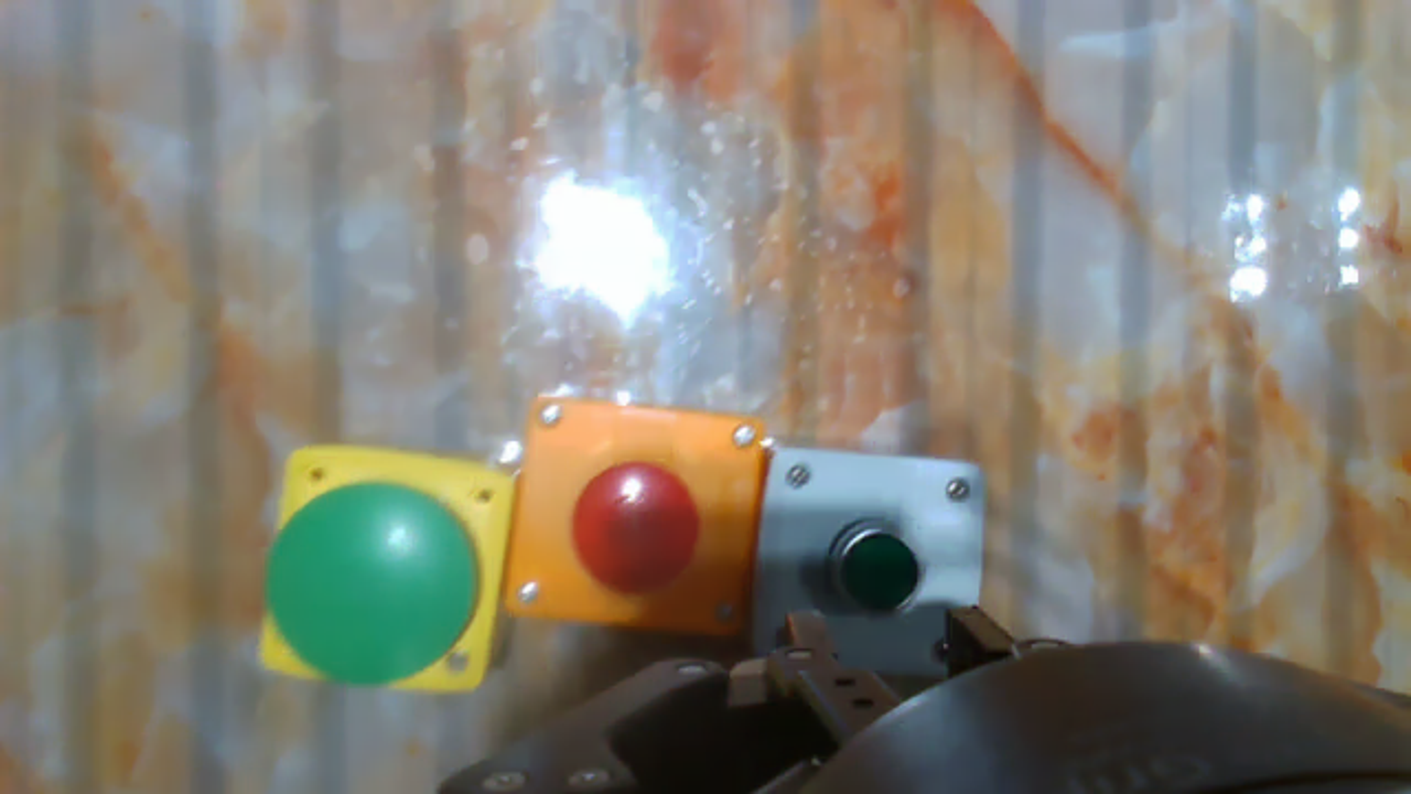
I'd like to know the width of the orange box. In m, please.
0.078 meters

